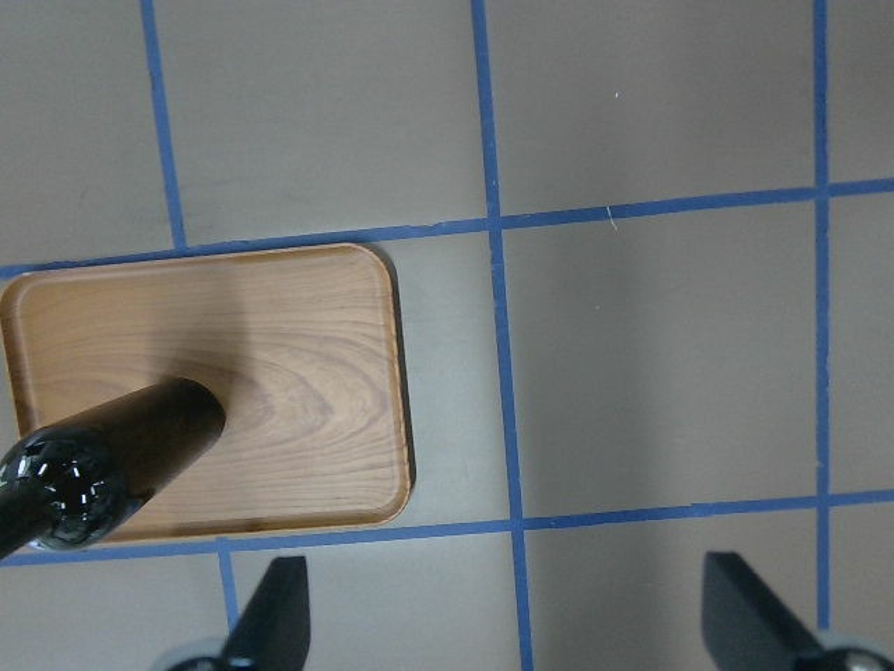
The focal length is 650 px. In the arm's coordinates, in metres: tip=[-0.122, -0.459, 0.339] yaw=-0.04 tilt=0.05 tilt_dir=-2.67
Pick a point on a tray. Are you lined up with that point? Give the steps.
Tray: pixel (323, 322)
Spot straight below the gripper: (486, 353)
Offset right in the picture ≈ -0.126 m
Offset up in the picture ≈ 0.025 m
Picture right, in the arm's axes = (cos(yaw), sin(yaw)) = (cos(-0.04), sin(-0.04)) = (0.999, -0.040)
Picture up, in the arm's axes = (-sin(yaw), cos(yaw)) = (0.040, 0.999)
Move = offset right × picture right + offset up × picture up = -0.126 × (0.999, -0.040) + 0.025 × (0.040, 0.999) = (-0.125, 0.030) m
Target = tip + move = (-0.122, -0.459) + (-0.125, 0.030) = (-0.247, -0.429) m
Distance to move = √((-0.125)² + 0.030²) = 0.129 m
Lined up (within 0.02 m)? 0.129 ≥ 0.02, so no
